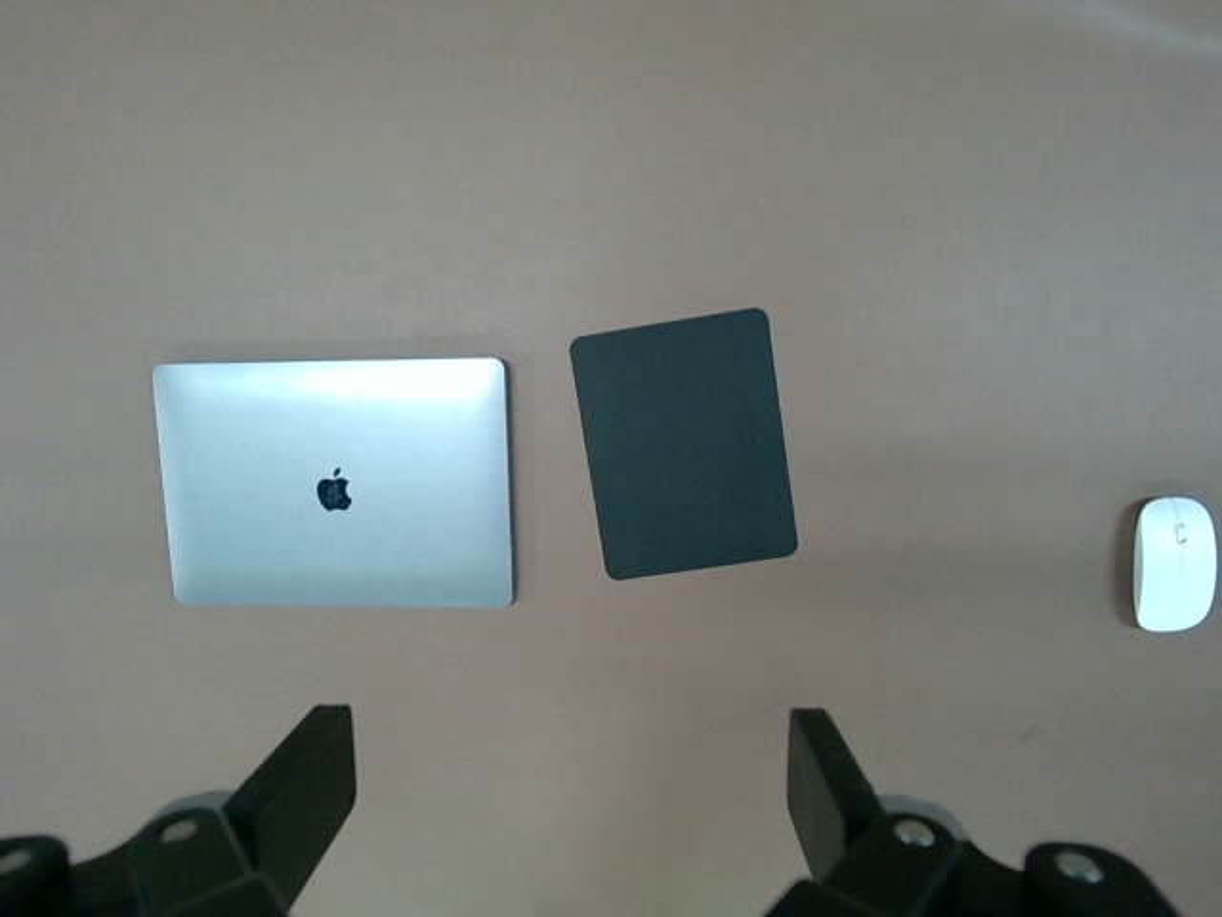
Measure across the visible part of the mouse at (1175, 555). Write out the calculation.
Physical size ≈ 11.2 cm
Edges: (1175, 497), (1175, 631)
Apparent size = 631 − 497 = 134 px
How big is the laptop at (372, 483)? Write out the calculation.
Physical size ≈ 30.5 cm
Edges: (165, 488), (508, 481)
Apparent size = √((508 − 165)² + (488 − 481)²) = 343 px
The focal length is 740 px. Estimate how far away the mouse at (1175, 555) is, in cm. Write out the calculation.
Distance = focal length × physical size / apparent size = 740 × 11.2 / 134 = 61.9 cm
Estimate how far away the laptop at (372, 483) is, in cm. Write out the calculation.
Distance = focal length × physical size / apparent size = 740 × 30.5 / 343 = 65.8 cm
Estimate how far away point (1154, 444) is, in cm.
60.4
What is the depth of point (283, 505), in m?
0.64
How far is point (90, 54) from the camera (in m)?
0.61
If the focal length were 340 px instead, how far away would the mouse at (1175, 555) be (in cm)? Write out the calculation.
Distance = focal length × physical size / apparent size = 340 × 11.2 / 134 = 28.4 cm
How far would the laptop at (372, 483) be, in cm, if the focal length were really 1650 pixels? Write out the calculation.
Distance = focal length × physical size / apparent size = 1650 × 30.5 / 343 = 146.7 cm
